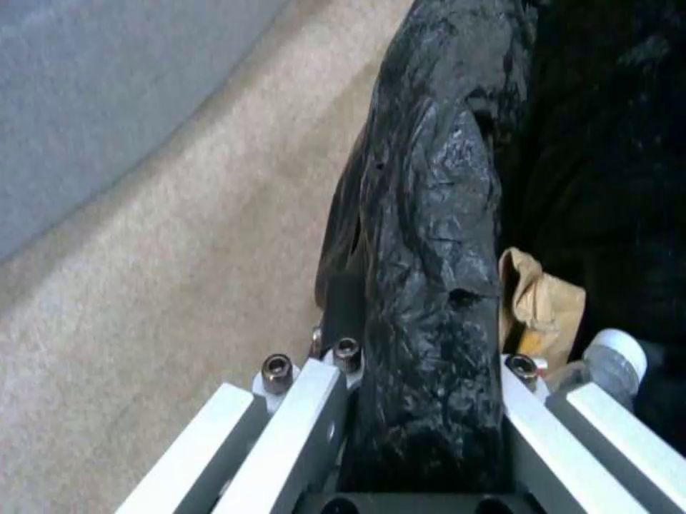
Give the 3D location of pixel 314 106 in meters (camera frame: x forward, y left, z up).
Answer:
(0.515, 0.045, 0.172)

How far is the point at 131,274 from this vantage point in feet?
1.29

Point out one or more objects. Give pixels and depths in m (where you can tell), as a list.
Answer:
- brown paper bag [539, 308]: 0.228 m
- bottle [607, 363]

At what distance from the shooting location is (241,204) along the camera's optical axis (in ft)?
1.47

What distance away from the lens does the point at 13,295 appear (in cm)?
36.6

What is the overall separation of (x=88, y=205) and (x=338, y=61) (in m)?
0.38

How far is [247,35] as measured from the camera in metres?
0.49

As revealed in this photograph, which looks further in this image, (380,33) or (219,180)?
(380,33)

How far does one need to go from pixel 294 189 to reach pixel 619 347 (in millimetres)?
365

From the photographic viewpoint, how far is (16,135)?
1.006 ft

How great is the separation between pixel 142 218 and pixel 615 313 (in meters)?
0.46

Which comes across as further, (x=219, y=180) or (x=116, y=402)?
(x=219, y=180)

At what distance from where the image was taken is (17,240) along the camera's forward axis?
1.201 feet

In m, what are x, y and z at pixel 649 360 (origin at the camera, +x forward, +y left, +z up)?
(0.209, -0.183, -0.045)

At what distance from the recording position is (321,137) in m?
0.50

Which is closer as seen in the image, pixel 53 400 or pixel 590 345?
pixel 590 345

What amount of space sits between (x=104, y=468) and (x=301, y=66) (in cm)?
45.4

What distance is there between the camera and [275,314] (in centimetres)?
41.1
